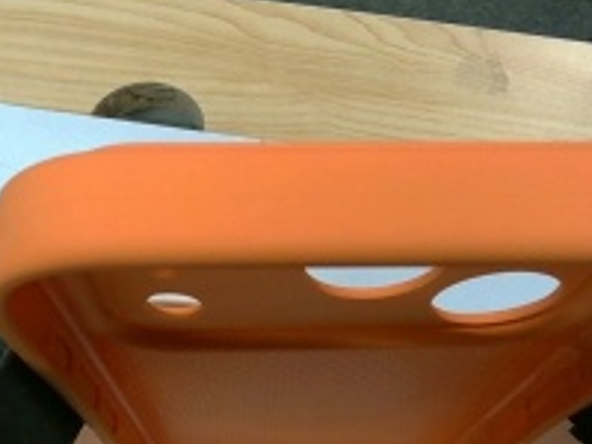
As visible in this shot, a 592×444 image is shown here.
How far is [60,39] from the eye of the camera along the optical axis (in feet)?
0.977

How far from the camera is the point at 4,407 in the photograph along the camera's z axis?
2.73 inches

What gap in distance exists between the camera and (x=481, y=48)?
31.2 centimetres

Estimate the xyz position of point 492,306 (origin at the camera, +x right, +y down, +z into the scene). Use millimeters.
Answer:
(66, 29, 219)

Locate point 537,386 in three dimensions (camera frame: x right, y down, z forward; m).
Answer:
(0.034, 0.023, 0.090)

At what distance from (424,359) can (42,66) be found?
25.8cm

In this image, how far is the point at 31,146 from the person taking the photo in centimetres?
24.2

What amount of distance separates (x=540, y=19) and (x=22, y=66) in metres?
1.123

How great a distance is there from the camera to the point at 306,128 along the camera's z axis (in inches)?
11.10

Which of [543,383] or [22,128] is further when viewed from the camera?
[22,128]

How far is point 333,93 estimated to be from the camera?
0.959ft

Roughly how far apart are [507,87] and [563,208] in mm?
267

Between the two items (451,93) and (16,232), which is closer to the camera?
(16,232)

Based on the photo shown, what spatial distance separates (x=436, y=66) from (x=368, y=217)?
0.271m

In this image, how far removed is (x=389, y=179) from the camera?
52 mm

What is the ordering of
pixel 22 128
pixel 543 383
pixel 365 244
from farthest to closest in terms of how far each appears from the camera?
1. pixel 22 128
2. pixel 543 383
3. pixel 365 244

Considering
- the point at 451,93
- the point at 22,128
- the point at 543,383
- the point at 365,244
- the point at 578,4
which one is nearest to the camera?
the point at 365,244

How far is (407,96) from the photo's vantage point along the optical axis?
0.966 feet

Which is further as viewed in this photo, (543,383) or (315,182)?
(543,383)

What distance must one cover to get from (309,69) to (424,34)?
6.0cm

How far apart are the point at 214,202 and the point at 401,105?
0.252 meters

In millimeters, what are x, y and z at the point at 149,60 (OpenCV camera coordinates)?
(-67, -73, 295)

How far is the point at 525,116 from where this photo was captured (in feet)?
0.961
